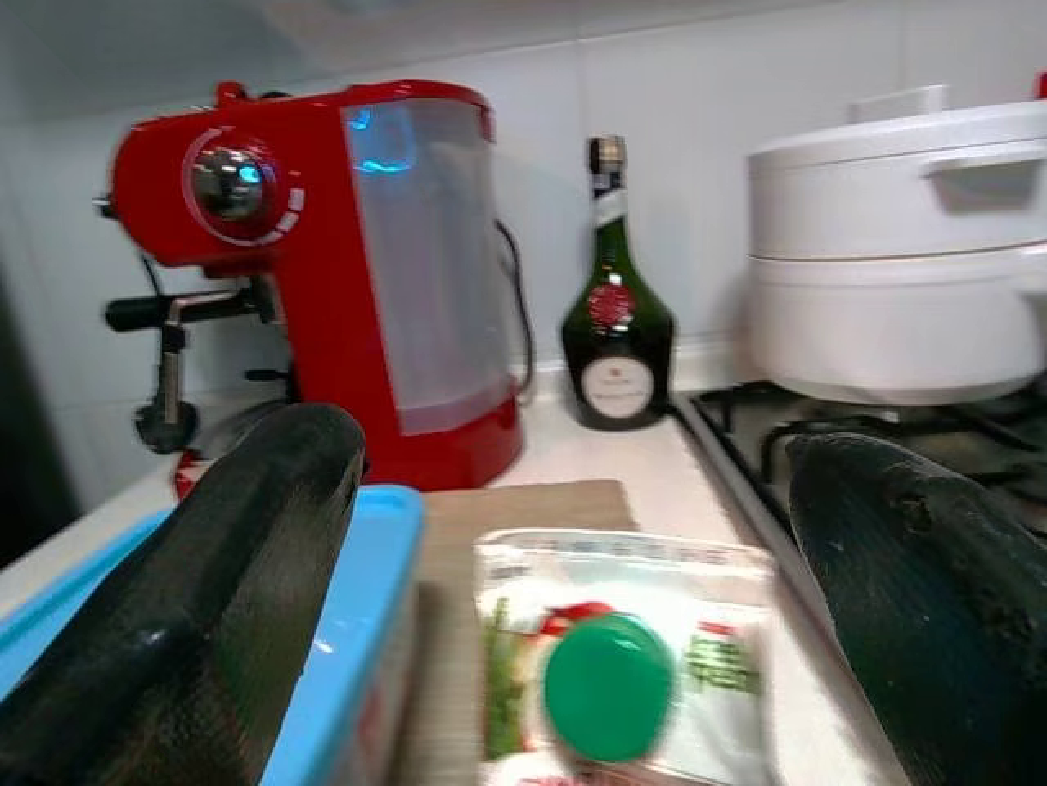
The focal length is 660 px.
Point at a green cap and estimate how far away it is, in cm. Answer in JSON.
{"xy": [611, 680], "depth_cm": 14.9}
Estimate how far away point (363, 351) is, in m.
0.461
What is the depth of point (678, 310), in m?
0.663
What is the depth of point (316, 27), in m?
0.618
